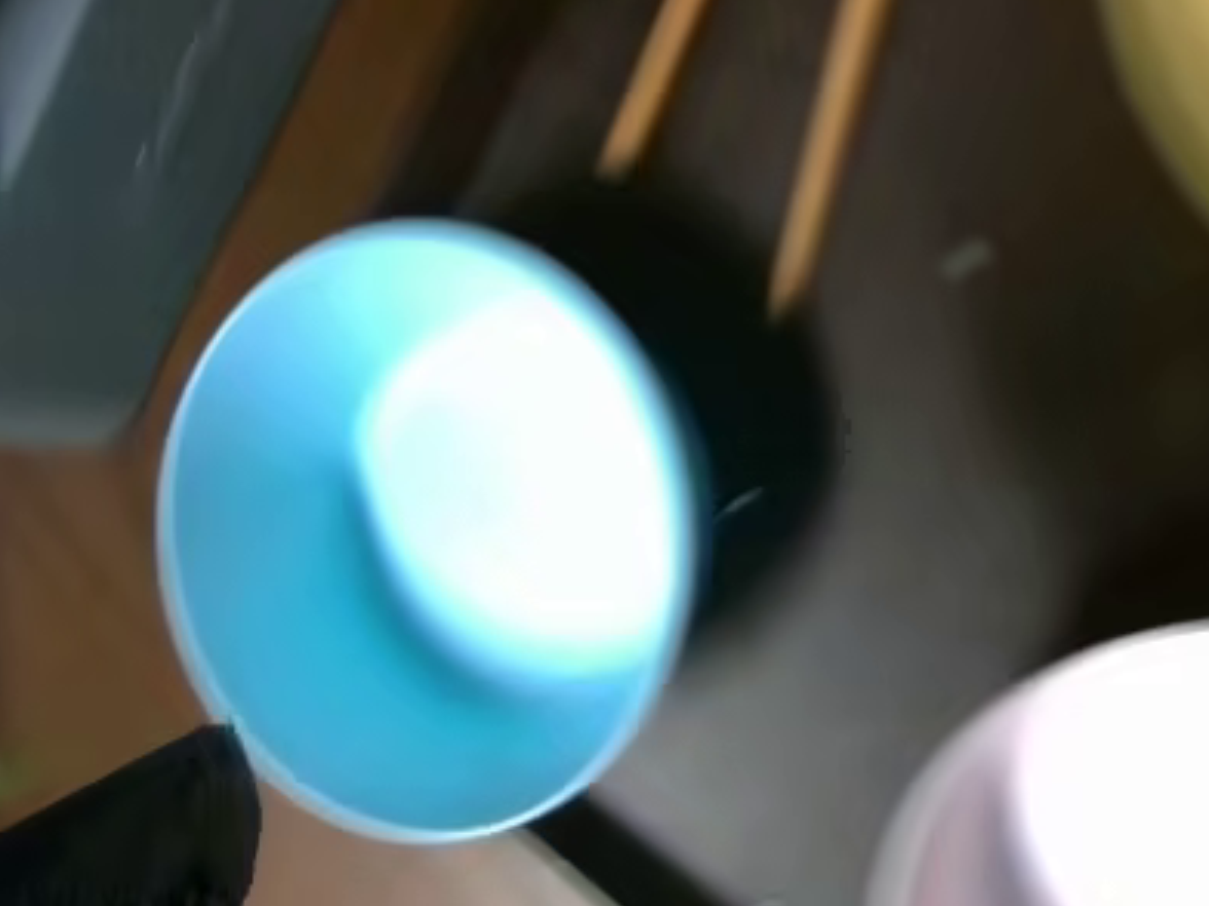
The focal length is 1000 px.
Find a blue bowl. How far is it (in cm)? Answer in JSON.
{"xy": [433, 525], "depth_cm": 24.4}
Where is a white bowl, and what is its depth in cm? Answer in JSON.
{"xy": [1170, 818], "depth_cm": 19.1}
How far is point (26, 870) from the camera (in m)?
0.07
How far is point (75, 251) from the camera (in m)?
0.23
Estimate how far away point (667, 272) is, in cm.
22.5
